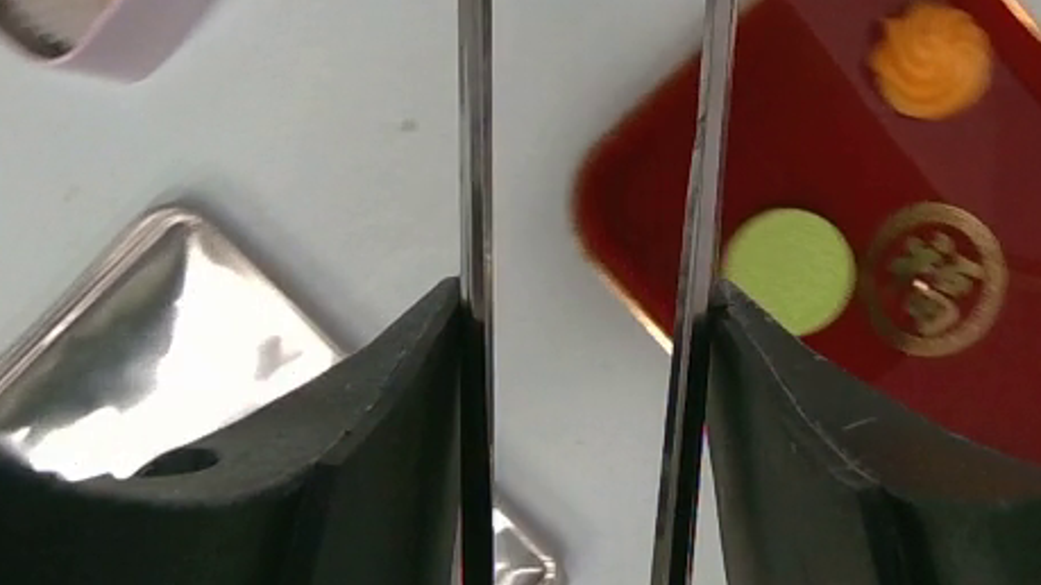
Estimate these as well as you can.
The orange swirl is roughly 41 mm across.
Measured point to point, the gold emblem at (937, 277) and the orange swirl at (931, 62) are 77 mm apart.
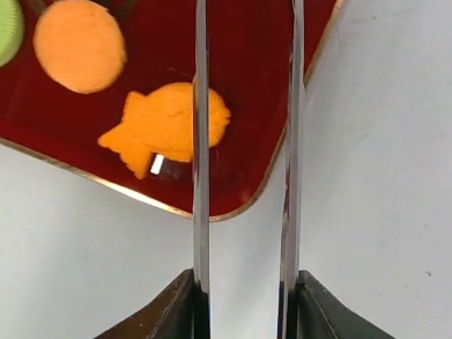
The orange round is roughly 44 mm across.
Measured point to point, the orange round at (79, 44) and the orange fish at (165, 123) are 56 mm apart.
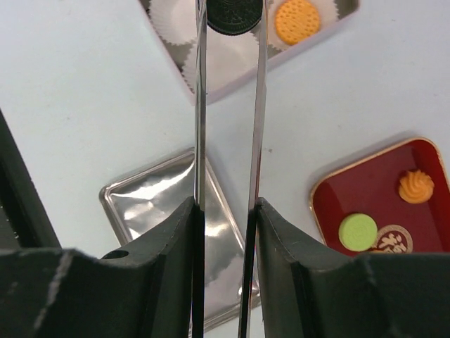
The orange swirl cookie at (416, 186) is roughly 39 mm across.
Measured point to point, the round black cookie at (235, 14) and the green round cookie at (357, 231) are 262 mm apart.
